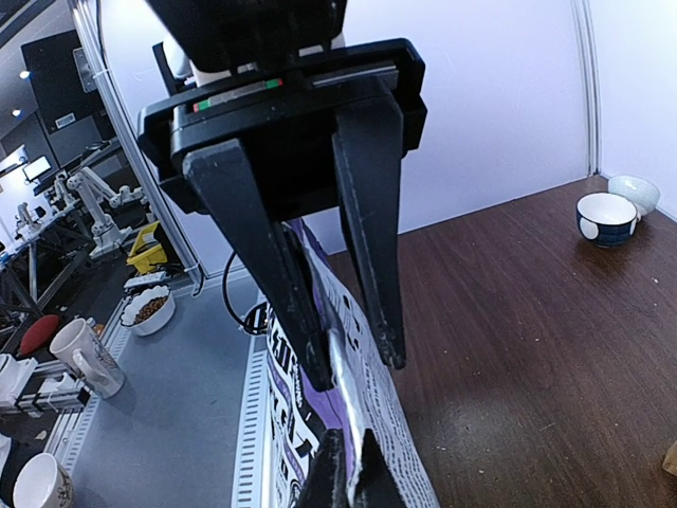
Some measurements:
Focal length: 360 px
Query: Now find how far the spot at (104, 468) is from the spot at (154, 415). Answer in mm. No need to be exact.
Result: 131
Query: Which of the spot at (117, 246) or the spot at (608, 61) is the shorter distance from the camera?
Result: spot at (608, 61)
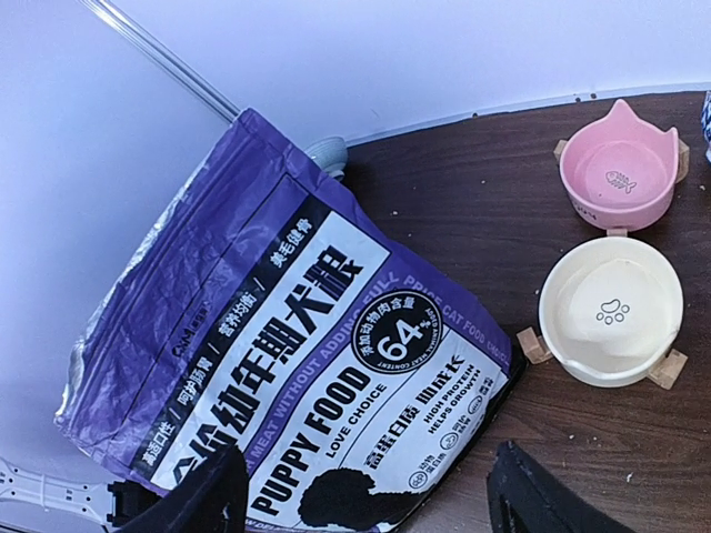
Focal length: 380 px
Query: Now find how far the spot at (686, 291) is from the spot at (318, 500). Answer in mm. No need to be exact.
Result: 364
Query: Which of the spot at (473, 84) or the spot at (578, 277) is the shorter distance from the camera?
Result: spot at (578, 277)
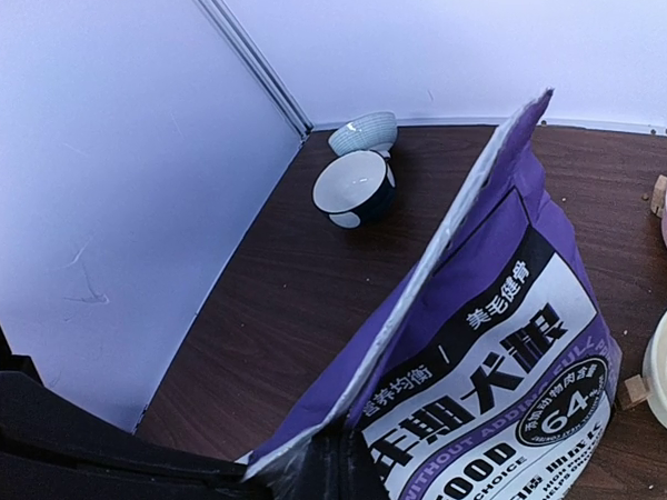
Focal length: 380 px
Query: Now find how far the spot at (515, 178) is from the spot at (176, 126). Answer in mm. No need to be exact.
Result: 596
Query: Which of the spot at (515, 178) or the spot at (278, 97) is the shorter distance from the camera?
Result: spot at (515, 178)
